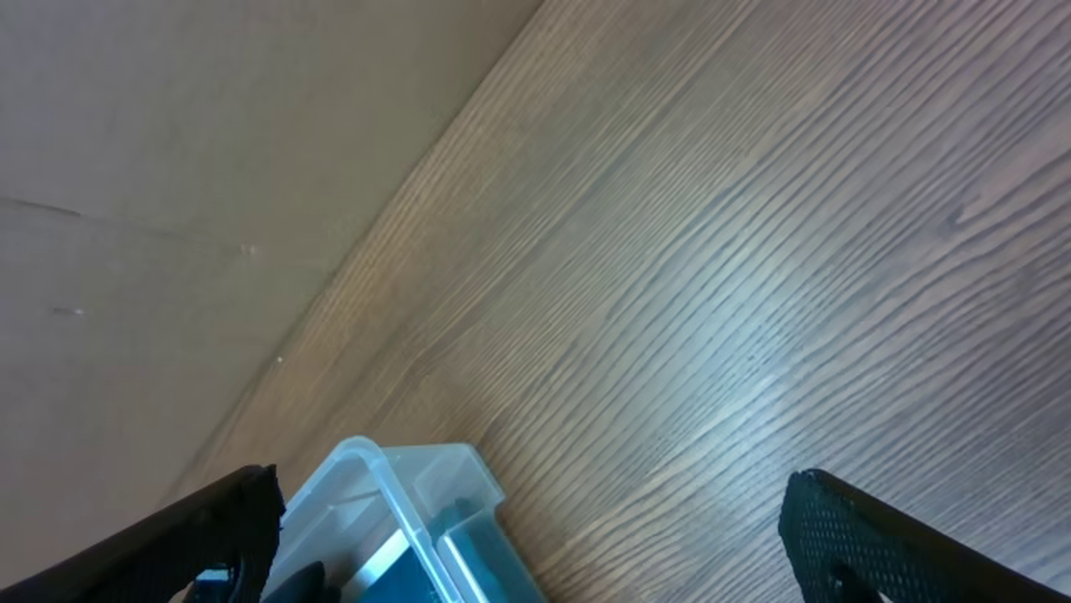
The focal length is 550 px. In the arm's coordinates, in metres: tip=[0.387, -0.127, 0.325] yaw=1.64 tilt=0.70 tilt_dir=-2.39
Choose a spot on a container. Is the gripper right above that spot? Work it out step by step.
Container: pixel (392, 505)
Going straight down, the gripper lands at: (751, 388)
Gap right in the picture ≈ -0.217 m
Gap up in the picture ≈ -0.079 m
Picture right, in the arm's axes = (cos(yaw), sin(yaw)) = (cos(1.64), sin(1.64)) = (-0.069, 0.998)
Picture up, in the arm's axes = (-sin(yaw), cos(yaw)) = (-0.998, -0.069)
Move = gap right * picture right + gap up * picture up = -0.217 * (-0.069, 0.998) + (-0.079) * (-0.998, -0.069) = (0.094, -0.211) m
New position = tip + move = (0.387, -0.127) + (0.094, -0.211) = (0.481, -0.338) m
Length of the move = sqrt(0.094^2 + (-0.211)^2) = 0.231 m
Lined up (within 0.02 m)? 0.231 >= 0.02, so no
